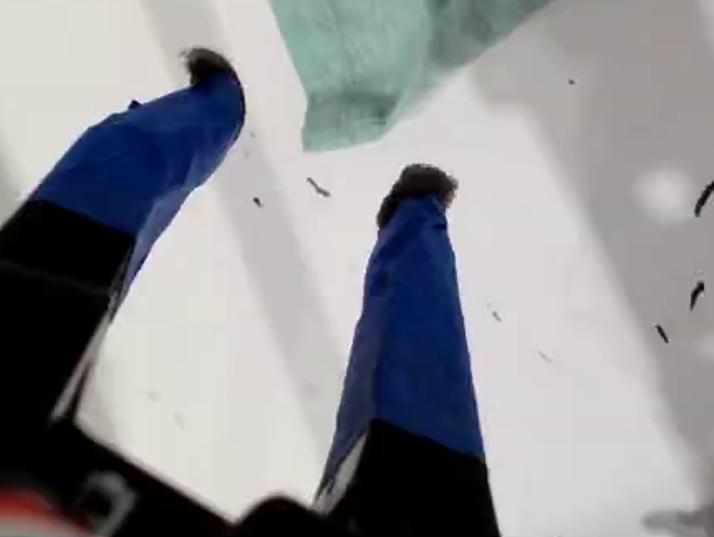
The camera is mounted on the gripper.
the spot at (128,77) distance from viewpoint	33.5 centimetres
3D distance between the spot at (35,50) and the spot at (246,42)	12.2 centimetres
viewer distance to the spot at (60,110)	36.5 centimetres
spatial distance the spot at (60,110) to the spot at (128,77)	4.9 centimetres
